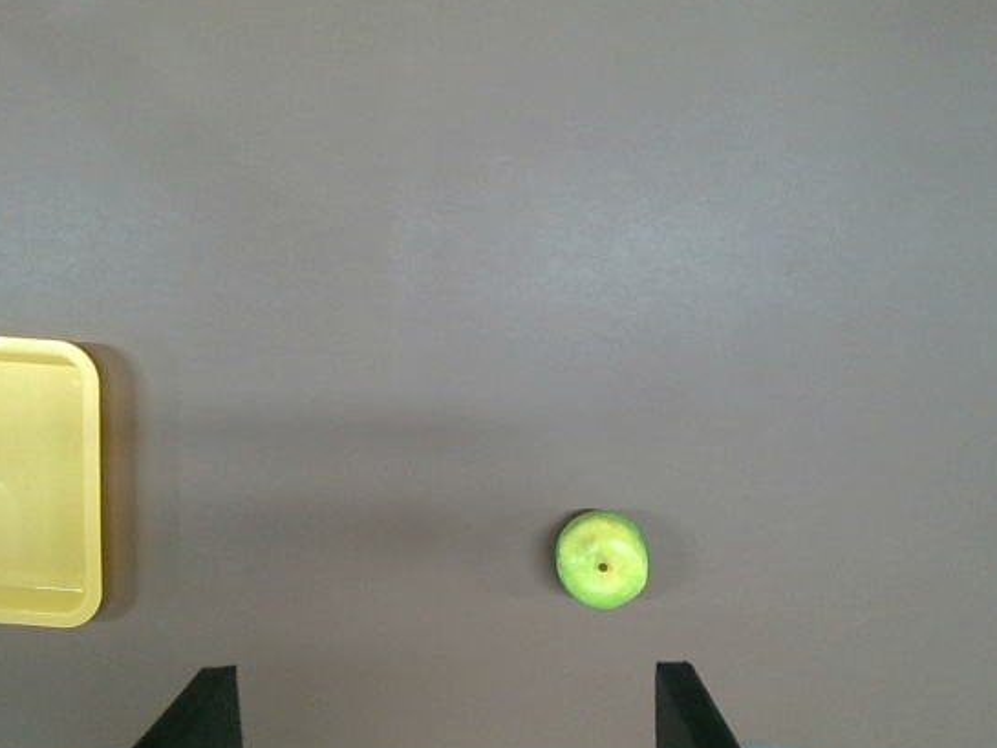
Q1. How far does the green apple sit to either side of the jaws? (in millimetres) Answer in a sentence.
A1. The left/right displacement of the green apple relative to the tool tip is 105mm right.

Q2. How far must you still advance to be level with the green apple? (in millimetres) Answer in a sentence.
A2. Projected onto the approach axis, the distance from the fingertips to the green apple comes to 419mm.

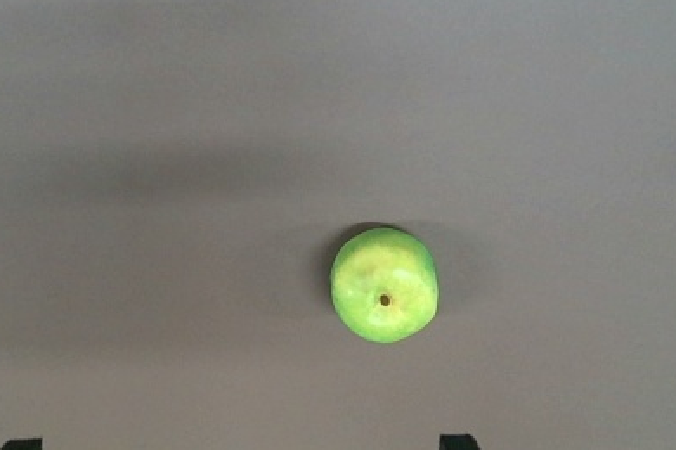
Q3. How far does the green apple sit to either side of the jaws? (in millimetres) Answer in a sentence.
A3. The left/right displacement of the green apple relative to the tool tip is 83mm right.

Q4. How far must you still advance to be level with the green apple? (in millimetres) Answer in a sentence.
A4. Projected onto the approach axis, the distance from the fingertips to the green apple comes to 312mm.

